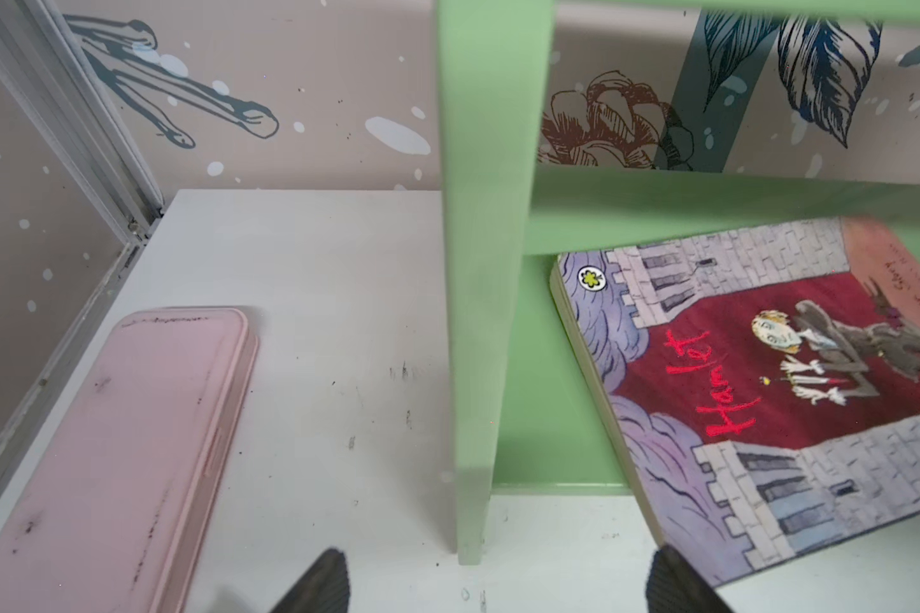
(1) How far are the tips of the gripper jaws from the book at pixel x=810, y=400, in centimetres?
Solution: Approx. 15.3cm
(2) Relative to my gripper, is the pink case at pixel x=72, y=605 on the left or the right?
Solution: Left
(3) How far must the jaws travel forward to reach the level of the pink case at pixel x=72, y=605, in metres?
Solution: Approx. 0.062m
